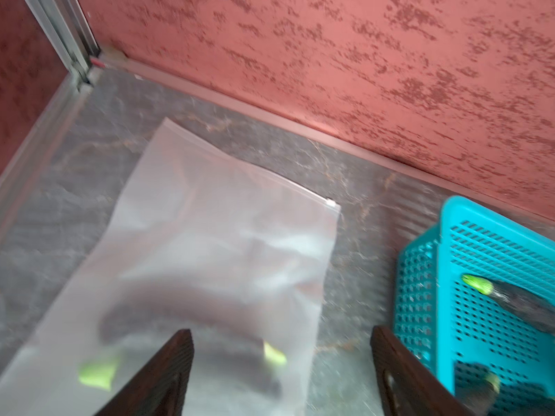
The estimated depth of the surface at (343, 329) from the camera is 0.281 meters.
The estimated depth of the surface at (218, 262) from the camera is 0.264 meters.
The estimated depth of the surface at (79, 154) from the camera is 0.257 meters.
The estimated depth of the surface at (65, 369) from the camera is 0.204 meters.
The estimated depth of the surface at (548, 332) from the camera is 0.345 meters.
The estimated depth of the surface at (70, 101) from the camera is 0.295 meters.
